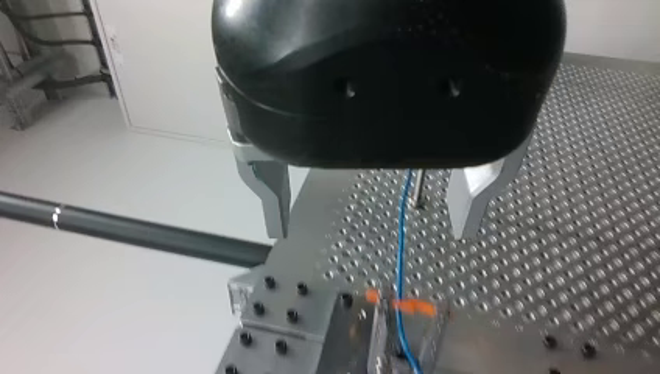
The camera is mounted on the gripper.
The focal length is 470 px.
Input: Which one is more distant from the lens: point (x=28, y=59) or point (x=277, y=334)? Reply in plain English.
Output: Point (x=28, y=59) is farther.
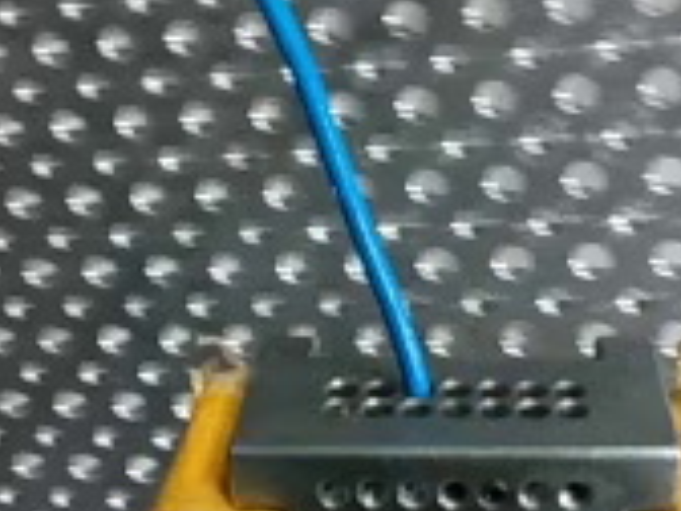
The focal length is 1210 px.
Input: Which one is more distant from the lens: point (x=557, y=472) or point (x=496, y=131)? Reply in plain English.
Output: Point (x=496, y=131) is farther.
